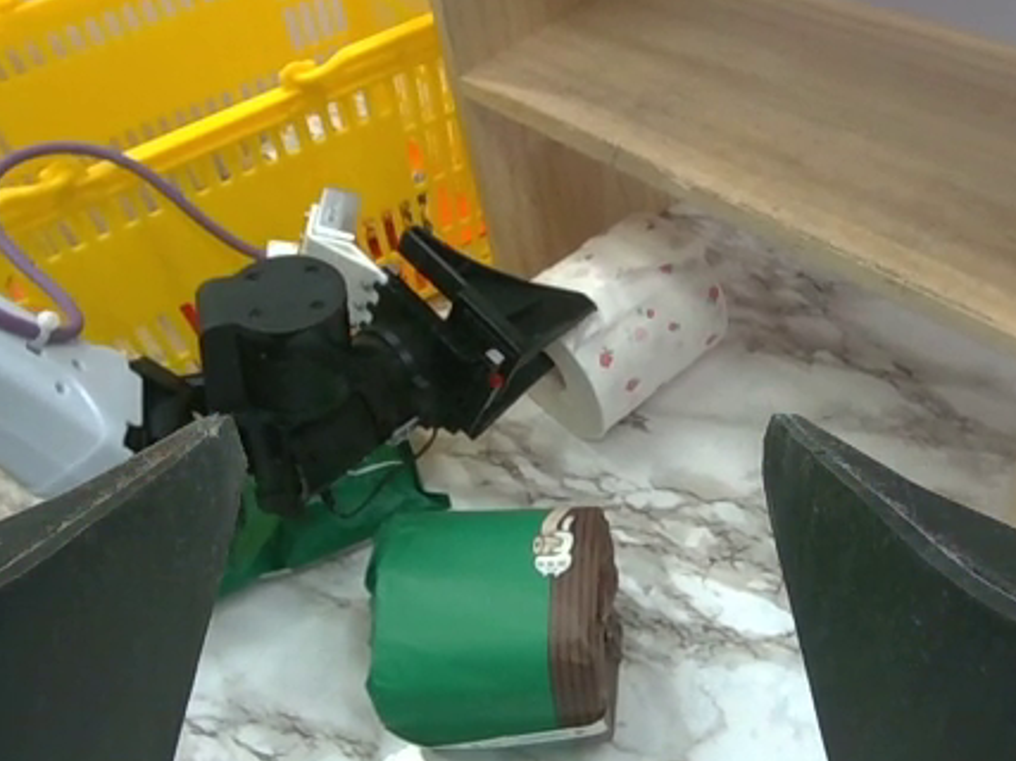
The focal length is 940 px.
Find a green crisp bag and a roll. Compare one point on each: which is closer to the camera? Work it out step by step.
Green crisp bag: pixel (493, 631), depth ≈ 43.6 cm
Roll: pixel (648, 277), depth ≈ 57.5 cm
Compare the depths: 43.6 < 57.5
Closer to the camera: green crisp bag
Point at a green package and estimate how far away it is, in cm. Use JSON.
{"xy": [381, 488], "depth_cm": 58.7}
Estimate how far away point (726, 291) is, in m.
0.71
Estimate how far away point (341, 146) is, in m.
0.61
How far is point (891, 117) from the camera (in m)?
0.48
